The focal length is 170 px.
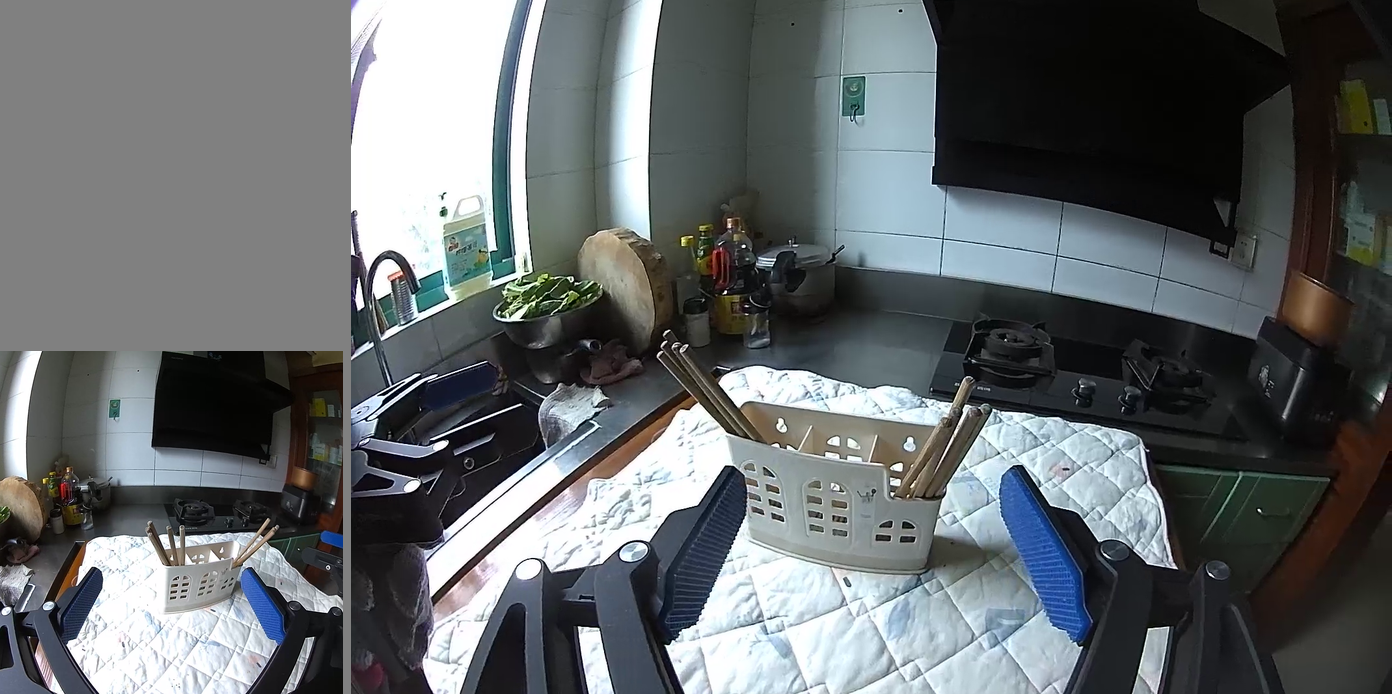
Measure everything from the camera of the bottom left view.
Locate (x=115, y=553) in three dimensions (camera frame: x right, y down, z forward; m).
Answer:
(-0.188, 0.105, 0.559)

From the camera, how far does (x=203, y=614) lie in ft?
1.156

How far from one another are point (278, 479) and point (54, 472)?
163.8 cm

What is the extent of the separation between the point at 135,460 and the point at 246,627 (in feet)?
3.471

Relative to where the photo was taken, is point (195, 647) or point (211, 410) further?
point (211, 410)

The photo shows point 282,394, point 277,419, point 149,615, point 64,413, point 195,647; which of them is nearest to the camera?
point 195,647

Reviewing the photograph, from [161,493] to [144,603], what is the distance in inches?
34.00

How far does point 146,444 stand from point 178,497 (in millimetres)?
414

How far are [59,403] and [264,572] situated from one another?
1371mm

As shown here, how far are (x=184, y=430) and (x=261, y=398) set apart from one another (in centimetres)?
59.4

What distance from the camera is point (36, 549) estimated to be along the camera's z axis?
0.519 metres

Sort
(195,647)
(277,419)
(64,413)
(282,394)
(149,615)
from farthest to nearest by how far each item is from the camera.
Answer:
1. (277,419)
2. (64,413)
3. (282,394)
4. (149,615)
5. (195,647)

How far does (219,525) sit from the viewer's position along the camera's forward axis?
2.957 ft

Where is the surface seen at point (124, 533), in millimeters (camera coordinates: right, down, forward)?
(-207, 50, 747)

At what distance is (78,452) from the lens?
95.8cm

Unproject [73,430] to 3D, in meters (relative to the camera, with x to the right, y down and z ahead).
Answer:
(-0.642, -0.595, 0.893)

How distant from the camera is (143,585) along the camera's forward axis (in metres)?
0.436

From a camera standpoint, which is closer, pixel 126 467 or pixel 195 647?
pixel 195 647

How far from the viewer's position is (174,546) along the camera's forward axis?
0.260 metres

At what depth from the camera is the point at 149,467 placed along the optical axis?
3.576 feet

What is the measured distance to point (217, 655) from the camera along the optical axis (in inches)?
9.86

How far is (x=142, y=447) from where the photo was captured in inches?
40.62
